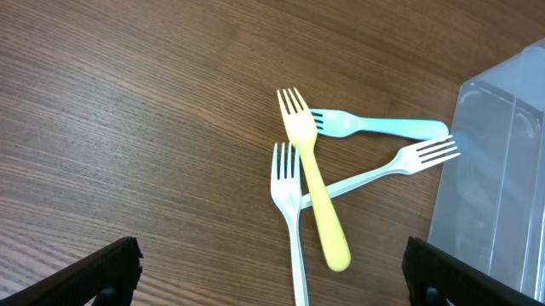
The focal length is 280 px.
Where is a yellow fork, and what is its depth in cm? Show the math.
Location: (300, 124)
Edge pixels: (289, 89), (344, 269)
Span in pixels = √((344 − 289)² + (269 − 89)²) = 188 px
True span ≈ 16.0 cm
Distance = focal length × true span ÷ span in pixels = 280 × 16.0 ÷ 188 = 23.8 cm
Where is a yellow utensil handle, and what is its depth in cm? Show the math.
Location: (335, 249)
Edge pixels: (308, 149), (341, 271)
Span in pixels = √((341 − 308)² + (271 − 149)²) = 126 px
True span ≈ 10.4 cm
Distance = focal length × true span ÷ span in pixels = 280 × 10.4 ÷ 126 = 23.1 cm
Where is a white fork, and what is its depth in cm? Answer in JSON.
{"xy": [417, 157], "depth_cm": 26.5}
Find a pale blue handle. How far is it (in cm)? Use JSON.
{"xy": [422, 130], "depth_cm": 26.9}
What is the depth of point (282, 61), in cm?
25.9
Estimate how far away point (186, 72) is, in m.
0.237
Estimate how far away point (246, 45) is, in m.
0.254
